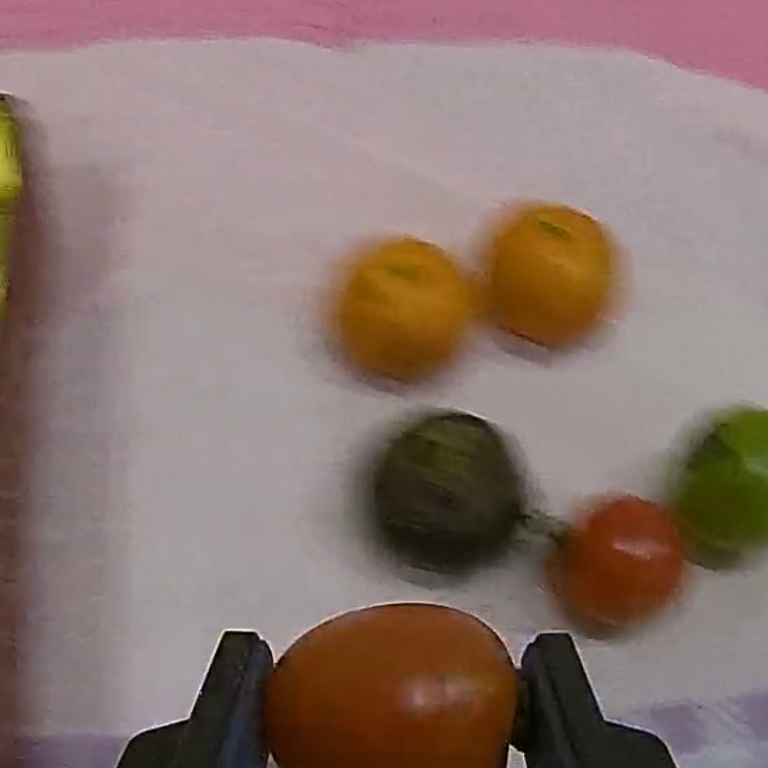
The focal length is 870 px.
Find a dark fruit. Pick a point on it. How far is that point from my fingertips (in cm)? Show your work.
Where the fingertips would meet: pixel (397, 664), depth ≈ 13.1 cm
Dark fruit: pixel (444, 489), depth ≈ 19.3 cm
Ahead = object depth - fingertip depth = 19.3 - 13.1 = 6.2 cm
Right of the fingertips ≈ 1.0 cm
Down from the fingertips ≈ -2.4 cm
Straight-line distance = √(ahead² + right² + down²) = √(6.2² + 1.0² + (-2.4)²) = 6.7 cm
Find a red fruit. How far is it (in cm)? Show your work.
Pixel: (617, 561)
Edge pixels: (555, 596), (677, 530)
Apparent span = √((677 - 555)² + (596 - 530)²) = 139 px
Actual span ≈ 3.2 cm
Distance = focal length · actual span / apparent span = 870 · 3.2 / 139 = 20.0 cm
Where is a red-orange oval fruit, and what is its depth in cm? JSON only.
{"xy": [391, 716], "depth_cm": 10.2}
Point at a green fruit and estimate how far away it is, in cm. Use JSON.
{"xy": [743, 477], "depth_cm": 19.8}
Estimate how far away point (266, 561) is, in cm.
20.3
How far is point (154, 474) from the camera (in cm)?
21.1
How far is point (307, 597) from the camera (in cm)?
20.0
